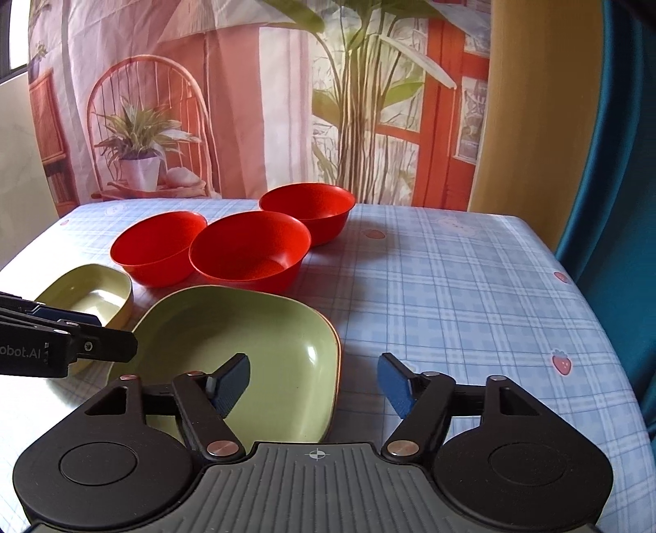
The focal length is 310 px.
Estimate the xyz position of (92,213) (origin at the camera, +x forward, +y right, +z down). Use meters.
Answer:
(0.499, -0.468, -0.151)

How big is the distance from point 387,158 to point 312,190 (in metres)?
0.181

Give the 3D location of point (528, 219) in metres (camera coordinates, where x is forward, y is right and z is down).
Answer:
(0.492, 0.422, -0.132)

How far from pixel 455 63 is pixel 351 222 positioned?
1.075 feet

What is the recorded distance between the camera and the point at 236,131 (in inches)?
20.76

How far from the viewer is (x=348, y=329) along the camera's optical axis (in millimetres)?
262

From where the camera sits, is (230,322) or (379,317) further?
(379,317)

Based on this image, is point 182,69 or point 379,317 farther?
point 182,69

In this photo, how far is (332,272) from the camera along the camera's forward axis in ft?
1.076

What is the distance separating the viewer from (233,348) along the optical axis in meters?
0.211

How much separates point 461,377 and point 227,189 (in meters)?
0.580

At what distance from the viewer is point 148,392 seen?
76mm

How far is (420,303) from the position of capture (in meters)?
0.286

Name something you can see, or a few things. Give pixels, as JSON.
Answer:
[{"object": "blue curtain", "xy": [623, 164]}]

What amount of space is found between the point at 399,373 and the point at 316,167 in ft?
1.680

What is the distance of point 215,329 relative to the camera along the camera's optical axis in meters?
0.218

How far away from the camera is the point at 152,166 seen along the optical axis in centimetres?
59.9

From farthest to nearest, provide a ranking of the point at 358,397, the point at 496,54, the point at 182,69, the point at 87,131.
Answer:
1. the point at 87,131
2. the point at 182,69
3. the point at 496,54
4. the point at 358,397
